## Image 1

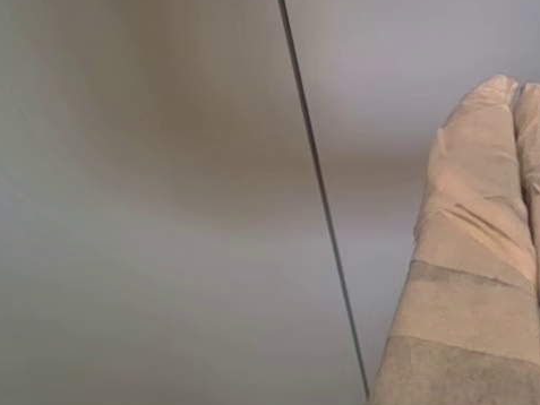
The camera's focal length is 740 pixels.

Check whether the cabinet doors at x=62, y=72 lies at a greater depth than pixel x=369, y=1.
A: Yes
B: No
A
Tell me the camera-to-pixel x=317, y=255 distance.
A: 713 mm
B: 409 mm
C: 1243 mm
A
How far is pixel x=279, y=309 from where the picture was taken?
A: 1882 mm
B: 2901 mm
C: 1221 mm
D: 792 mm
D
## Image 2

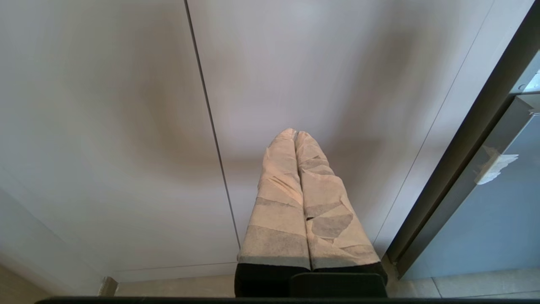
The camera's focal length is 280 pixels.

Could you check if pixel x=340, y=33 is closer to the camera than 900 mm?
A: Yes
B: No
A
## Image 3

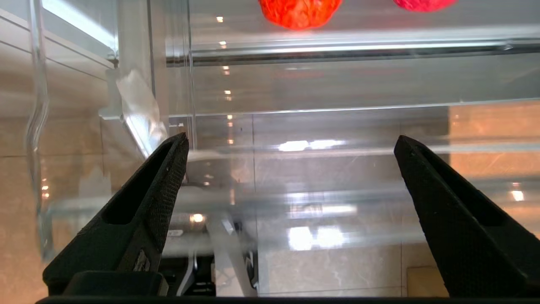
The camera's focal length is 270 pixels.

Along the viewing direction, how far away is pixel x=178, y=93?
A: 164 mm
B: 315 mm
B
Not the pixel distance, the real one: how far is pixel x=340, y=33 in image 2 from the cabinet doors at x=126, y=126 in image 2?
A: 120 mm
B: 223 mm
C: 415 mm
C
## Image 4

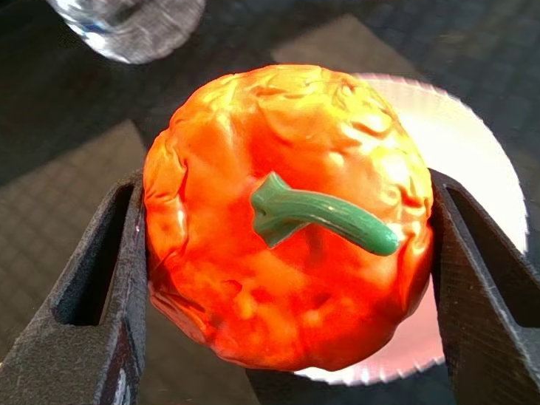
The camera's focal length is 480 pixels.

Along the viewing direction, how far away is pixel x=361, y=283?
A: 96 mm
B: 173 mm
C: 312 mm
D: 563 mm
A
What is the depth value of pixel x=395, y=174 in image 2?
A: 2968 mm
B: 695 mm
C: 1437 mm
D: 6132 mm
B
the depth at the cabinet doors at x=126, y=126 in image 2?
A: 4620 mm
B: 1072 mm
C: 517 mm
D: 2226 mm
C
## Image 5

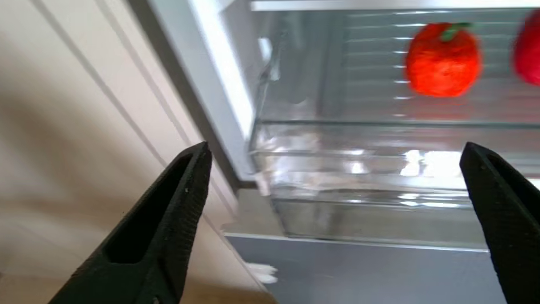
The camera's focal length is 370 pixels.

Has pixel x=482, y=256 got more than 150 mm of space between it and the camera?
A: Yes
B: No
A
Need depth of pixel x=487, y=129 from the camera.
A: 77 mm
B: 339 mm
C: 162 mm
B
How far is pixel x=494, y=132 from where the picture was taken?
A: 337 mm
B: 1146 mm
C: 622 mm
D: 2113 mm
A
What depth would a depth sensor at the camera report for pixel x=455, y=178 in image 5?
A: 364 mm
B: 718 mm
A
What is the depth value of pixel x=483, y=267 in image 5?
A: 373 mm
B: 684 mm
A
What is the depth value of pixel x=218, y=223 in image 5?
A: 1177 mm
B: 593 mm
B
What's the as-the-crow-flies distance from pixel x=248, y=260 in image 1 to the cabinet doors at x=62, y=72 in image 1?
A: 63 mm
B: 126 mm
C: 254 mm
C
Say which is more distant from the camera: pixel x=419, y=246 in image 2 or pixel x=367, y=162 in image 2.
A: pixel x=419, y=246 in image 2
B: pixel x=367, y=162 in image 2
A
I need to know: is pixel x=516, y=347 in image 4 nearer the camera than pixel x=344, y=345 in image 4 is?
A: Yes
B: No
A
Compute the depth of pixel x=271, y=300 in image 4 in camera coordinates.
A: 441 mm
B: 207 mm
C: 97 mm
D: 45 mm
C
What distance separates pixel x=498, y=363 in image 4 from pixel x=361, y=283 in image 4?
27 mm
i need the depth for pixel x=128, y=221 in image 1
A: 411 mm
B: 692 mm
B
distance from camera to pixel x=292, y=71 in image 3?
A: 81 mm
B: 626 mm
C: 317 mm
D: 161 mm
C
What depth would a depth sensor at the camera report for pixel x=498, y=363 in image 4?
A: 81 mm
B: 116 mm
A
